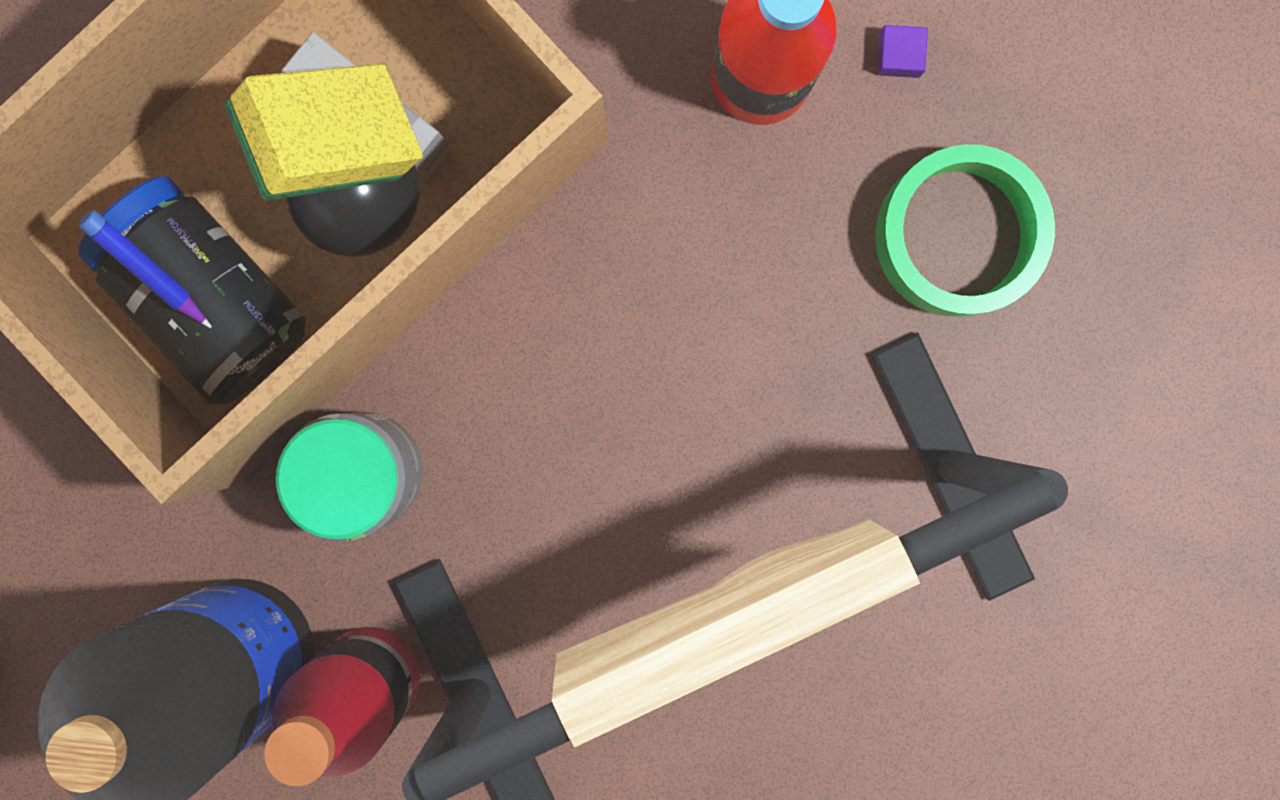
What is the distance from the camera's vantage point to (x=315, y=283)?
1097 mm

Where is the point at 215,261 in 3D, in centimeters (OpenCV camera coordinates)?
(-23.5, -7.7, 103.3)

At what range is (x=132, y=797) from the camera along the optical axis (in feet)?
2.76

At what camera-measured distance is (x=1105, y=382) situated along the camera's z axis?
43.29 inches

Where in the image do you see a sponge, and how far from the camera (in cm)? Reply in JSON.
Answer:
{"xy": [322, 130], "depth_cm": 92.2}

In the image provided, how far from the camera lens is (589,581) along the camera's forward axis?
1.10 metres

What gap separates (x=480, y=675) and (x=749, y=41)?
403 mm

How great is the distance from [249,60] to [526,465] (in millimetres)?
289

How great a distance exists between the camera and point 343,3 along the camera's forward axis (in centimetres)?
109.6

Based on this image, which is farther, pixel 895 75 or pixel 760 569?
pixel 895 75

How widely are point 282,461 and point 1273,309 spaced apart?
0.58m

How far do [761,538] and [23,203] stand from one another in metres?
0.46

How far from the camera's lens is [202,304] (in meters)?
1.02

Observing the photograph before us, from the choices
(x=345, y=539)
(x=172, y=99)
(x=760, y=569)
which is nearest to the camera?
(x=760, y=569)

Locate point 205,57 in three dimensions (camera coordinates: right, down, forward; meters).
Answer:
(-0.250, -0.197, 1.072)

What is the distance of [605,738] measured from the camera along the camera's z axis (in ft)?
3.62

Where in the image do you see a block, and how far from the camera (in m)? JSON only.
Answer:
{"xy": [902, 51], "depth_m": 1.073}

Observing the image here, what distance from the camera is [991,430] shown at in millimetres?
1100

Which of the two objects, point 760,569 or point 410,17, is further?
point 410,17
